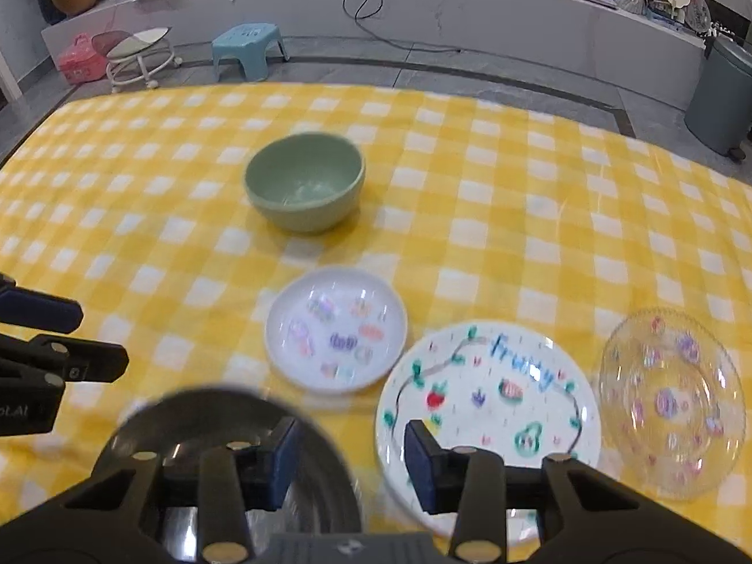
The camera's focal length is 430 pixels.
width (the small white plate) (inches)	4.0
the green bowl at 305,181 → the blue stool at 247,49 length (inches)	46.2
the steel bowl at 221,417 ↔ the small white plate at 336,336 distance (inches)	5.4
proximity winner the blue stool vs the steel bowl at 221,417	steel bowl
